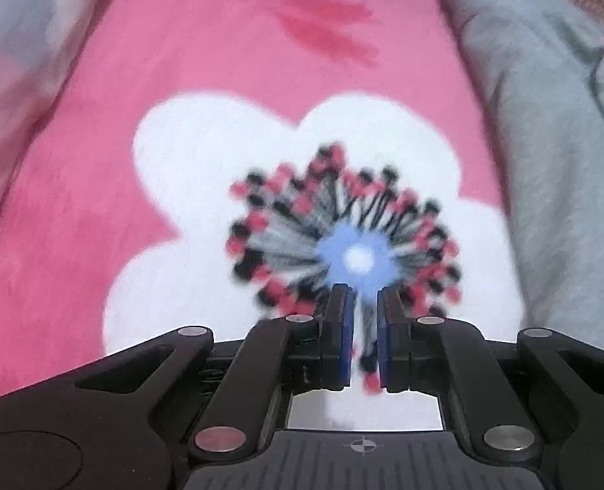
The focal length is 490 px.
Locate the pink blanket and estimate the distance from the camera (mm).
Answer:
(207, 28), 310 mm

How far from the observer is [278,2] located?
0.345 metres

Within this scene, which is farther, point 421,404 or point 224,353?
point 421,404

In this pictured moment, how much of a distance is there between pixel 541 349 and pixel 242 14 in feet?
1.047

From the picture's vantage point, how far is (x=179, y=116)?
0.269 metres

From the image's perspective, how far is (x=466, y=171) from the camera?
307 mm

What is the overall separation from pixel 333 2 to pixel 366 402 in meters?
0.298

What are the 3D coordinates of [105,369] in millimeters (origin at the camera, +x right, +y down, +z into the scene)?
(-36, 23, 83)

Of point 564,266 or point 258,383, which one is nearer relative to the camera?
point 258,383

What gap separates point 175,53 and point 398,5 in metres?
0.206

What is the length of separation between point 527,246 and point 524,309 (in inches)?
1.61

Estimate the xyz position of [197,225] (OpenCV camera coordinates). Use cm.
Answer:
(-5.2, -0.9, 24.2)

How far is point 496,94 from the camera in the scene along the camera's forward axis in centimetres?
33.7

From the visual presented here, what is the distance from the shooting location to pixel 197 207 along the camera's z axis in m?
0.247

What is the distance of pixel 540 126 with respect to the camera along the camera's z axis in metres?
0.325

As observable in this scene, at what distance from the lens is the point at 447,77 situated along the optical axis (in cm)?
35.1

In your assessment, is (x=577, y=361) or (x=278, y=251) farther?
(x=278, y=251)

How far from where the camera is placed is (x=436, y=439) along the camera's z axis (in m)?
0.063
